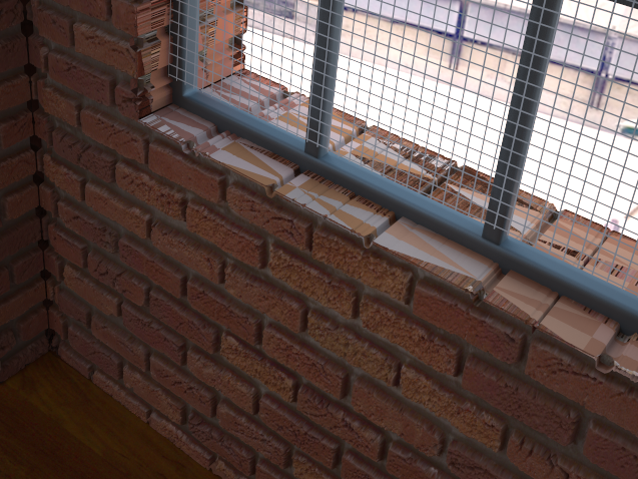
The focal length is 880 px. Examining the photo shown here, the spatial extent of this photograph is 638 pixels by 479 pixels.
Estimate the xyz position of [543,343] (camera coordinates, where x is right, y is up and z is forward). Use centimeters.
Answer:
(28, -13, 113)

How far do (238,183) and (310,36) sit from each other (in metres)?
4.09

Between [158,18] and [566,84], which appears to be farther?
[566,84]

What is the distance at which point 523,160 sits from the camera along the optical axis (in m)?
1.13

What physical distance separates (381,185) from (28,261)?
2.75 feet

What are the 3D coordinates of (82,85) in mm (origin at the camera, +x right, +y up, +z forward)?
(-402, 259, 1475)

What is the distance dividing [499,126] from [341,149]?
379cm

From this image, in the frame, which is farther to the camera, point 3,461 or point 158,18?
point 3,461

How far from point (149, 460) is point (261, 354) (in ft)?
1.35

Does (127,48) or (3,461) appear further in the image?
(3,461)

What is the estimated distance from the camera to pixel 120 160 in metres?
1.52

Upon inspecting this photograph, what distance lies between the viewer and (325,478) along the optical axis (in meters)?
1.54

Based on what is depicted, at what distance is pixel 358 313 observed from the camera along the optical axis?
133 centimetres

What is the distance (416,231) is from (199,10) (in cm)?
52

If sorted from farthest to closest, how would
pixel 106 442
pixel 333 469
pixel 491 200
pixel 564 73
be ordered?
1. pixel 564 73
2. pixel 106 442
3. pixel 333 469
4. pixel 491 200

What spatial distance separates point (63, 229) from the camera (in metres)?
1.74

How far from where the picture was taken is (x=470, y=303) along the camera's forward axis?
3.88ft

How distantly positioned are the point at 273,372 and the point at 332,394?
114 mm

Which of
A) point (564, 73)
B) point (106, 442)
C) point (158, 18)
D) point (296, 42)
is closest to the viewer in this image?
point (158, 18)

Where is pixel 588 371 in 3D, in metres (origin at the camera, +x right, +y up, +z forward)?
(0.32, -0.16, 1.10)

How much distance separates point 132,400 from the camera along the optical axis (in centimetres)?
184

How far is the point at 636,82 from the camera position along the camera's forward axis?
453 centimetres

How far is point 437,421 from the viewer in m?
1.33
